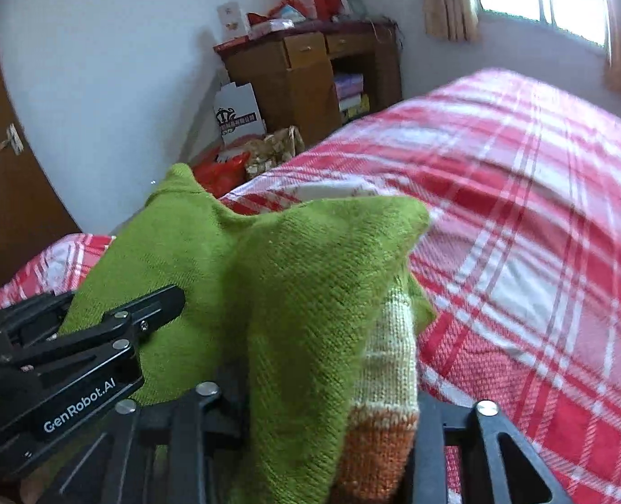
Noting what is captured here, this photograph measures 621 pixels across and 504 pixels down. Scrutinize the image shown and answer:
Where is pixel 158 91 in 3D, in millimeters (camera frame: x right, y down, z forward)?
(-806, -879, 1147)

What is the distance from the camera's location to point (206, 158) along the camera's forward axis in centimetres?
147.8

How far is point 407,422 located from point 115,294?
15.1 centimetres

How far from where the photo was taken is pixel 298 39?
1.04m

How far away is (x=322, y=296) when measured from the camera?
83 millimetres

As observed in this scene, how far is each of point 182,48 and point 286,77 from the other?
2.179ft

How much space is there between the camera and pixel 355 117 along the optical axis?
1.61 metres

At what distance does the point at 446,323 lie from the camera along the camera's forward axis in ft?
0.40

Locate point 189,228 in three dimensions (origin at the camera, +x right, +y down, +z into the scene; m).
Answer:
(-0.083, -0.017, 0.178)

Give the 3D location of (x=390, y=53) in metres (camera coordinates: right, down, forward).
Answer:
(0.540, -1.343, 1.468)

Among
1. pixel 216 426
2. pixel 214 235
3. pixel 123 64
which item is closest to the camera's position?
pixel 216 426

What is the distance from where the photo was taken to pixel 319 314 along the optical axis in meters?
0.08

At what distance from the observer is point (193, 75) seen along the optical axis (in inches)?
48.57

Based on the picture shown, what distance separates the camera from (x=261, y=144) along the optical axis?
1.30 m

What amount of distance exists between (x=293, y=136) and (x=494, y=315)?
4.242ft

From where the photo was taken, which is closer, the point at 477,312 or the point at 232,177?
the point at 477,312

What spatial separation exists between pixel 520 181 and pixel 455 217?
3.49 inches

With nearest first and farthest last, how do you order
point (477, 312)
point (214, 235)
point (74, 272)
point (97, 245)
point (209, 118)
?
point (477, 312)
point (214, 235)
point (74, 272)
point (97, 245)
point (209, 118)

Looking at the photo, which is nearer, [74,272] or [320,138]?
[74,272]

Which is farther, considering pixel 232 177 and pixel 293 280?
pixel 232 177

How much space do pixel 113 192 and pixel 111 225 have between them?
188 millimetres

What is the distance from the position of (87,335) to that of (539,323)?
206mm

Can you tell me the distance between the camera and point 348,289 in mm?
81
